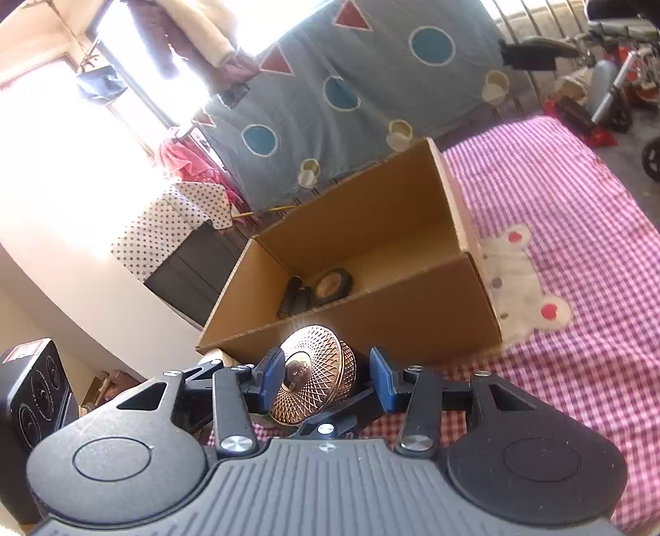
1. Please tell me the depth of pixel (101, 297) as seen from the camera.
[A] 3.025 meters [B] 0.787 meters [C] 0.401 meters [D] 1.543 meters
[B] 0.787 meters
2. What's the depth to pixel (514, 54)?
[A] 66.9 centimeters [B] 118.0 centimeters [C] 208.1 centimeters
[A] 66.9 centimeters
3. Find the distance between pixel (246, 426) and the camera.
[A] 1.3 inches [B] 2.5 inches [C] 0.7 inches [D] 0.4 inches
[B] 2.5 inches
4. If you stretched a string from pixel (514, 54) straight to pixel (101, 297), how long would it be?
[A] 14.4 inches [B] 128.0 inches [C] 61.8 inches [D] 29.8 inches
[C] 61.8 inches
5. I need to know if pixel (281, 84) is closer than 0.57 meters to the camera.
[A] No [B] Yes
[A] No
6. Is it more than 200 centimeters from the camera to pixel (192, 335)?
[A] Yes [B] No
[B] No
